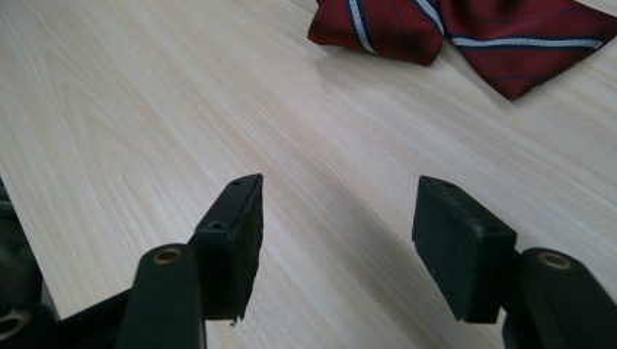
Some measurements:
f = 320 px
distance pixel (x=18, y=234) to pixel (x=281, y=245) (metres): 0.245
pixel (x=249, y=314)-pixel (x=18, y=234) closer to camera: pixel (x=249, y=314)
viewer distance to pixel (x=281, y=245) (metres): 0.151
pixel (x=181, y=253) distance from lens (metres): 0.068
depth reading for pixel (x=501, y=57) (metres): 0.146
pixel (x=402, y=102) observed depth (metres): 0.160
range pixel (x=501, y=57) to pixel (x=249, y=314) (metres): 0.167
